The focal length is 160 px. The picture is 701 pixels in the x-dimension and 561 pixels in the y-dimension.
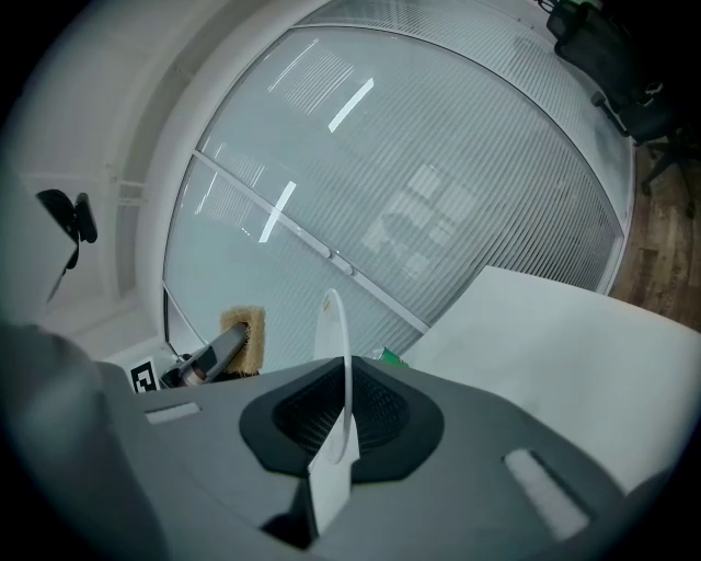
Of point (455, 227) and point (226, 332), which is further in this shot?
point (455, 227)

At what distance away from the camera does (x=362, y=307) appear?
59.0 centimetres

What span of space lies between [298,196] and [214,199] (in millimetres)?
541

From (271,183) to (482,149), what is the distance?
79.1 centimetres

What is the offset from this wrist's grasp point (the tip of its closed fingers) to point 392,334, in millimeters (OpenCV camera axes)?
(165, 157, 476)

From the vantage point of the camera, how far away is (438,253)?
49.2cm

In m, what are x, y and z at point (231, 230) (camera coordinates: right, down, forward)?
(-0.562, -0.225, 0.674)

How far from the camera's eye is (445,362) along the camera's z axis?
333 mm

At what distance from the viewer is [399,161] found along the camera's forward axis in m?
0.46

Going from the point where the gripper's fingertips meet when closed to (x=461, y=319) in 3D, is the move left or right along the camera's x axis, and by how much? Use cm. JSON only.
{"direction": "right", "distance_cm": 30.2}

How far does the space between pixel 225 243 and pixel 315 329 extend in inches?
24.13

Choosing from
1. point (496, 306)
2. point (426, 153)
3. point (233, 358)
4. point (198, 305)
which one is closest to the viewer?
point (233, 358)

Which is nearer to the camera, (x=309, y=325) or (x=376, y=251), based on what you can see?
(x=376, y=251)

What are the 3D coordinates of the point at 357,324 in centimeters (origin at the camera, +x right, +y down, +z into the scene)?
(2.9, 17.7, 60.8)

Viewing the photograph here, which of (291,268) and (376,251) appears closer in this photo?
(376,251)

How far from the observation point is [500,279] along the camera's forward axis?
0.33 metres

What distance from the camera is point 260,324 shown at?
0.19 metres

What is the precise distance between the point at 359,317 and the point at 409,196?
44.8 cm

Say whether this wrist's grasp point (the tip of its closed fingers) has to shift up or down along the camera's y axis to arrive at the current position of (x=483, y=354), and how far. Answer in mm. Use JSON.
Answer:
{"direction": "down", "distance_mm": 94}

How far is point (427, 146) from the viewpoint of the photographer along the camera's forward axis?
42.8cm

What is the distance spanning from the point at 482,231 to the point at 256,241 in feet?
2.80

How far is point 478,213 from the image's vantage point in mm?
434

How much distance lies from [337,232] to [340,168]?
0.23m

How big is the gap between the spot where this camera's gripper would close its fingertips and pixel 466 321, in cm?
39.9

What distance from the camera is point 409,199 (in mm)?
483

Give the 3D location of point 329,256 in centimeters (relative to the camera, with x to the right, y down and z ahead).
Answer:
(-7.1, -7.2, 56.0)

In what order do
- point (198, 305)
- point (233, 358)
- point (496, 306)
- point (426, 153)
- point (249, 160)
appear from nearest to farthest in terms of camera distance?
point (233, 358), point (496, 306), point (426, 153), point (249, 160), point (198, 305)
